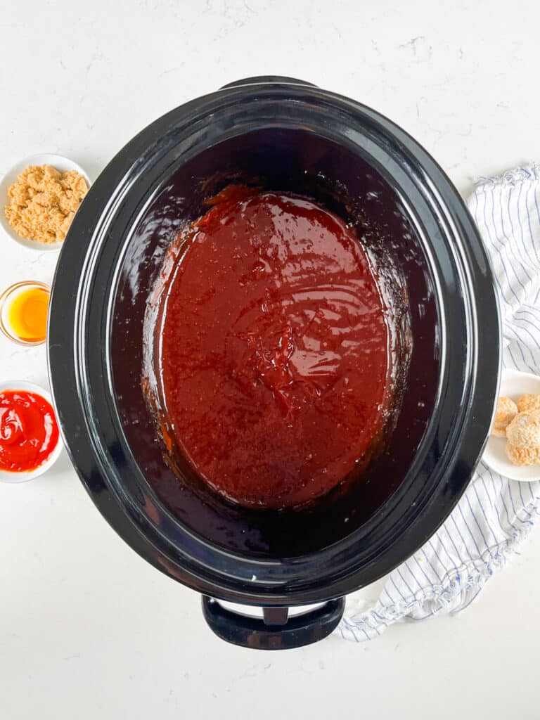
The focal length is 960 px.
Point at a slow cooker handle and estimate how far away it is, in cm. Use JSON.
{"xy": [273, 624], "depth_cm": 69.8}
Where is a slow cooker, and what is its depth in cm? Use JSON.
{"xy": [432, 380], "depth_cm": 67.9}
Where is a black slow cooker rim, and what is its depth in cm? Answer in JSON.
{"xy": [74, 365], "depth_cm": 65.2}
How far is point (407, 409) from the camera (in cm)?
71.2
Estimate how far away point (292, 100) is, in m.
0.663
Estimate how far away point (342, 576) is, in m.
0.658
